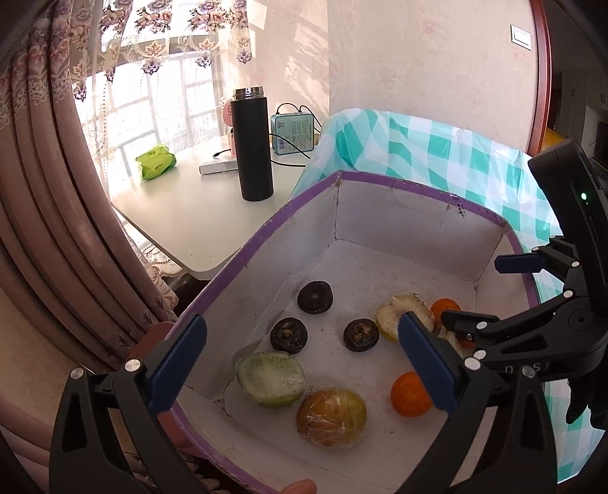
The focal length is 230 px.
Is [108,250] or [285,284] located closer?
[285,284]

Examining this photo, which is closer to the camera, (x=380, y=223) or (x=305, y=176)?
(x=305, y=176)

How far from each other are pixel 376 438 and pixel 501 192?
584 mm

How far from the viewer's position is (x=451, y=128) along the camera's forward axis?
44.3 cm

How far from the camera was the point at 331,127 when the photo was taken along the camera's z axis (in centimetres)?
30.8

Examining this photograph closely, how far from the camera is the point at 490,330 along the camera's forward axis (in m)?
0.096

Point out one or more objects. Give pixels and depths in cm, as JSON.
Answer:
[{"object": "wrapped yellow-orange fruit", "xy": [330, 416], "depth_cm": 15.8}, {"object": "black flask", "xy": [251, 144], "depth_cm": 38.0}, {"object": "green packet", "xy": [156, 161], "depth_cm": 60.7}, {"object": "white table", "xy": [190, 205], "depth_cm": 45.5}]

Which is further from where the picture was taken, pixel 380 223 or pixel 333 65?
pixel 333 65

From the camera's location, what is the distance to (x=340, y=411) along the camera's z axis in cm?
16.1

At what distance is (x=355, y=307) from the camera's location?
0.278 meters

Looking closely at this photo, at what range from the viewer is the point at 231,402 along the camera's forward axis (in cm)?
19.3

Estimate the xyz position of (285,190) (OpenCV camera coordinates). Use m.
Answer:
(-0.037, -0.126, 0.482)

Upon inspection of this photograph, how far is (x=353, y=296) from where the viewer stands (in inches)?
11.46

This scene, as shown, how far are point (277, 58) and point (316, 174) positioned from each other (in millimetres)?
772

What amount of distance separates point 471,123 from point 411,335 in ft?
3.231

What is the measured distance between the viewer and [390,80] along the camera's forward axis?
0.728 m

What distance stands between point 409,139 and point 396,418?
1.818ft

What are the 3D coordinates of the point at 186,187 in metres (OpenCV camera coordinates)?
(-0.297, -0.161, 0.530)
